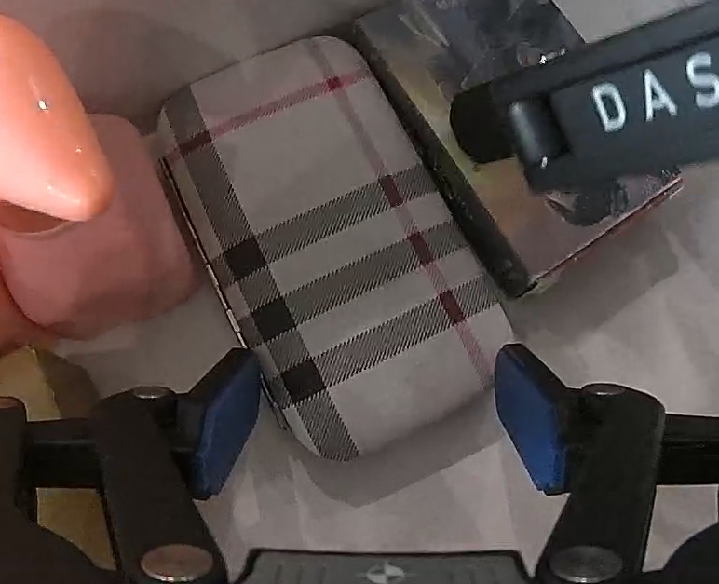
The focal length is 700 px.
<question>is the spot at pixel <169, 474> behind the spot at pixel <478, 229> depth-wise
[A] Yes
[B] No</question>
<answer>[B]</answer>
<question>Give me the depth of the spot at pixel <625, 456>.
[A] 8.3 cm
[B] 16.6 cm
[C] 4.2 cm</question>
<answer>[A]</answer>
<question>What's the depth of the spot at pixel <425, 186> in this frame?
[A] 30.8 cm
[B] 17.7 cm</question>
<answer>[B]</answer>
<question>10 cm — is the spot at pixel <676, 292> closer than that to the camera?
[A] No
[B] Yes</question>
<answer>[A]</answer>
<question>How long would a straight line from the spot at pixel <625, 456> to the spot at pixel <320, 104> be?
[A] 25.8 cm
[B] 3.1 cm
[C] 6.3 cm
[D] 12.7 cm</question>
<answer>[D]</answer>
